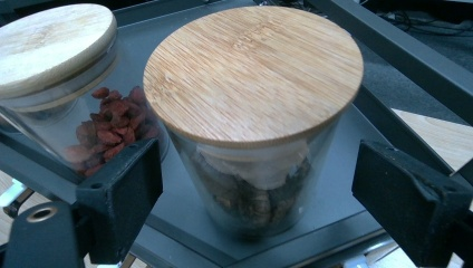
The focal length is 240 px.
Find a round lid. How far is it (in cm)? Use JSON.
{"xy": [253, 74], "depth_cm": 7.4}
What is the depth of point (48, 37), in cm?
10.4
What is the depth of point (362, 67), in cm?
7.1
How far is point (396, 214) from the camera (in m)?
0.071
